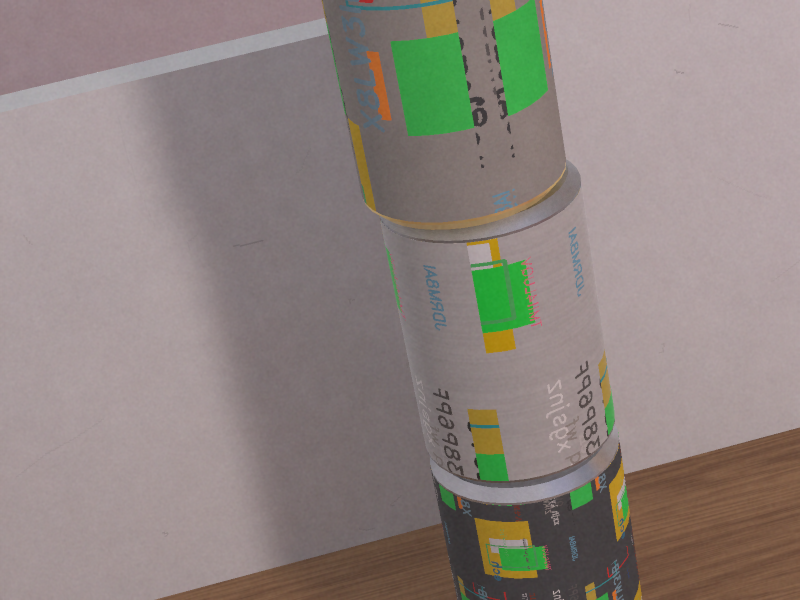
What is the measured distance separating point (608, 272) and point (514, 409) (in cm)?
17.3

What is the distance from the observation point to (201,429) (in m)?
0.82

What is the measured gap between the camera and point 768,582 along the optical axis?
79.1cm

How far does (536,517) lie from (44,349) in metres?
0.23

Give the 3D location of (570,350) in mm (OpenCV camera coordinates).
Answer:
(61, 18, 670)

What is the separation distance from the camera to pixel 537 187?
63.9 centimetres

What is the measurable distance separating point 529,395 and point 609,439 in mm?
56

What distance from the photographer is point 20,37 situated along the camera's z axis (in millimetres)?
2651

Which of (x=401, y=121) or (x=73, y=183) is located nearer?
(x=401, y=121)

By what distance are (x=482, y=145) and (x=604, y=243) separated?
21.2 centimetres

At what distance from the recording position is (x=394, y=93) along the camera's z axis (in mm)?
615

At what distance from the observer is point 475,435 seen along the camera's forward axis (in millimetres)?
681

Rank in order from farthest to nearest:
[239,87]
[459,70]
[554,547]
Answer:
[239,87] → [554,547] → [459,70]

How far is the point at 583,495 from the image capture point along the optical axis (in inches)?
27.36

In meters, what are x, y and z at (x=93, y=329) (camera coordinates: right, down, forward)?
(-0.130, 0.013, 0.791)

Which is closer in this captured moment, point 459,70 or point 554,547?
point 459,70

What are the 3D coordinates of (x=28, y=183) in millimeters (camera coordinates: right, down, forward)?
(-151, -47, 757)

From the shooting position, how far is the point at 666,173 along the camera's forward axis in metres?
0.81

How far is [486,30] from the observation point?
0.60 m

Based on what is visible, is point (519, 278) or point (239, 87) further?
point (239, 87)

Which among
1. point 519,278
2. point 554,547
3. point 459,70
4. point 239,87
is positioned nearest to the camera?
point 459,70

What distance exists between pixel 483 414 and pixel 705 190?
20.1 cm

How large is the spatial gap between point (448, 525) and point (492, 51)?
0.663ft
